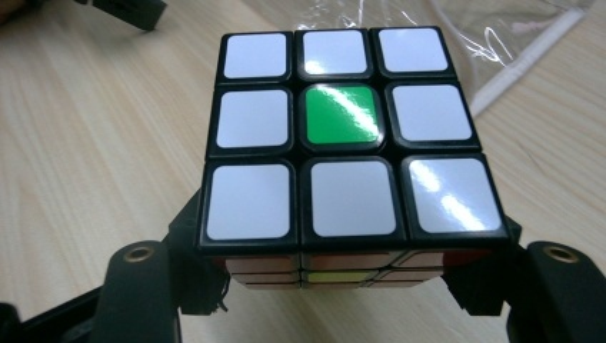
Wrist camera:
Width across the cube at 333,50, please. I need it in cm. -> Approximately 1.5 cm.
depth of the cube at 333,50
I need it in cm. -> Approximately 6.8 cm.
